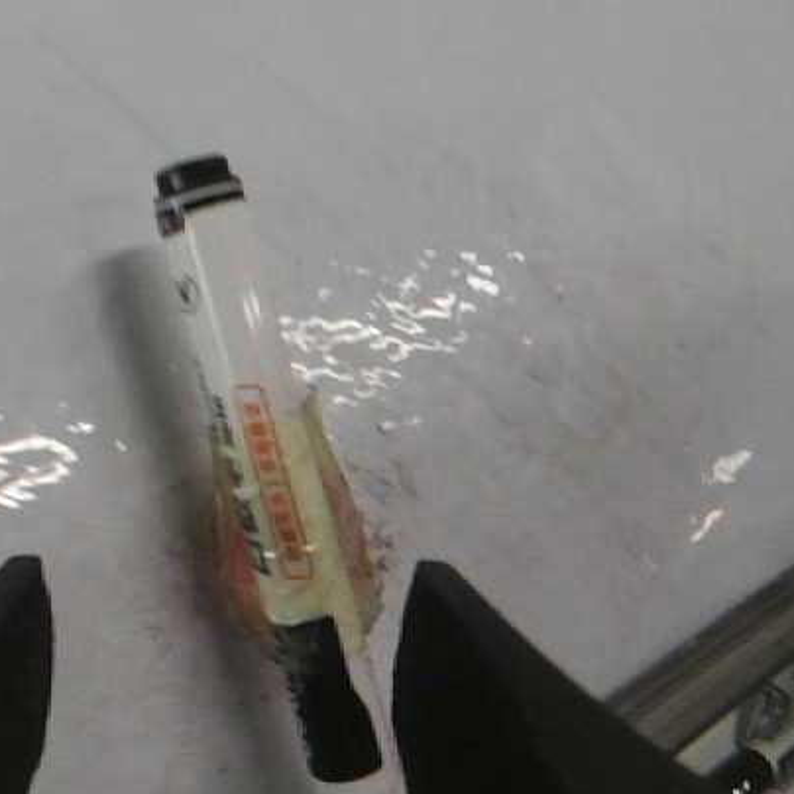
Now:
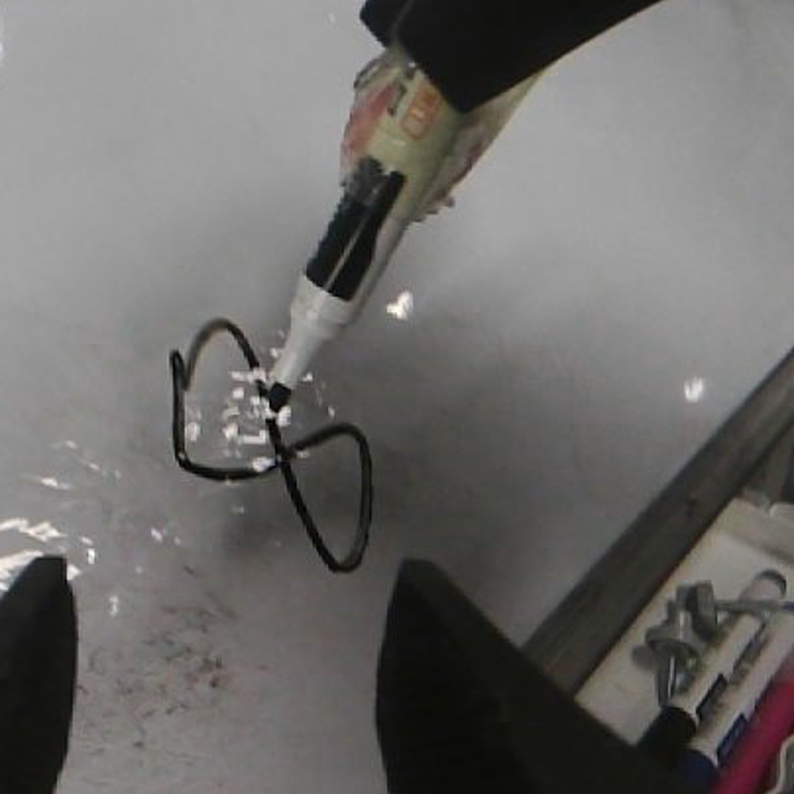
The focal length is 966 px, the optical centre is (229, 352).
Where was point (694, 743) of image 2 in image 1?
out of view
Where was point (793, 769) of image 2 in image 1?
out of view
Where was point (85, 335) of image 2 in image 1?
[333, 126]
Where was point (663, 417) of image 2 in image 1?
out of view
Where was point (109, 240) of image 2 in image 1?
[382, 28]
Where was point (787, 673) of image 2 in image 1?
out of view
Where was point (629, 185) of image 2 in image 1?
out of view
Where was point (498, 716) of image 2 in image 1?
on the gripper
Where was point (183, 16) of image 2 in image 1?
out of view
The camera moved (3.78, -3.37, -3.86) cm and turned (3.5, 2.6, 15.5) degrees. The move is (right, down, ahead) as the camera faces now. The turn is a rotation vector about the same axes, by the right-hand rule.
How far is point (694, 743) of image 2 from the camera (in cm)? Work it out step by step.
In image 1: out of view, so can't triangulate
Estimated depth ≈ 43.5 cm
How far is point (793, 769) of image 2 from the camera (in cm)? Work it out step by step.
In image 1: out of view, so can't triangulate
Estimated depth ≈ 43.1 cm
